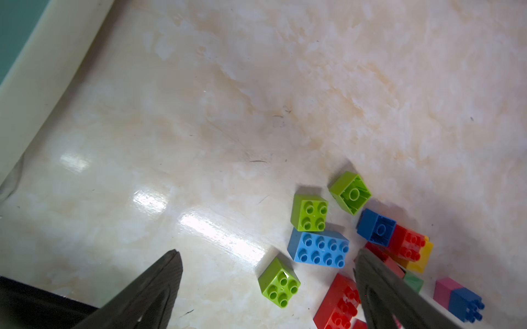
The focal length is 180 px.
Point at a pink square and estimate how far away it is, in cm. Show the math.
Position in the image: (445, 284)
Edge pixels: (437, 302), (452, 280)
Apparent size = √((452 − 437)² + (302 − 280)²) = 27 px
True size ≈ 4.0 cm
Depth = focal length × true size / apparent size = 180 × 4.0 / 27 = 26.7 cm
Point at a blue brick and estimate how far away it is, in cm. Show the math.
Position in the image: (322, 248)
Edge pixels: (289, 243), (347, 251)
Apparent size = √((347 − 289)² + (251 − 243)²) = 59 px
True size ≈ 6.8 cm
Depth = focal length × true size / apparent size = 180 × 6.8 / 59 = 20.7 cm
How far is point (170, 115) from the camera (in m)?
0.16
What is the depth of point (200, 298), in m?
0.19
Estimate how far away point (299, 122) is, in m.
0.20
